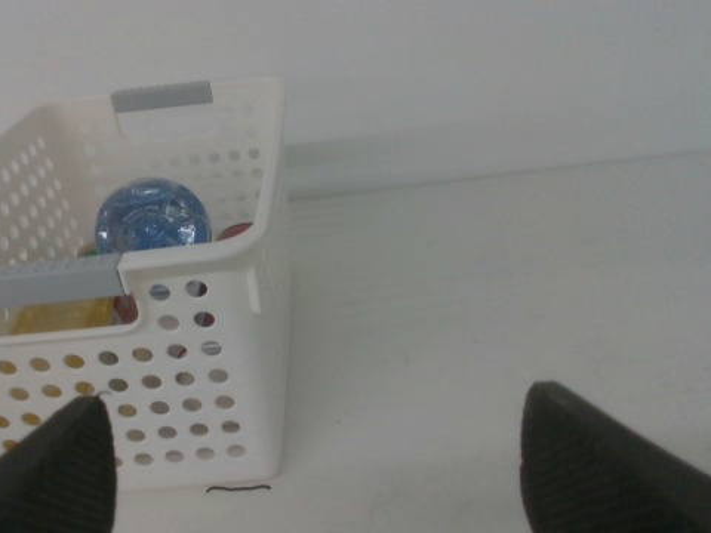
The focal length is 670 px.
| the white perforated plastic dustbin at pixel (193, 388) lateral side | Left. |
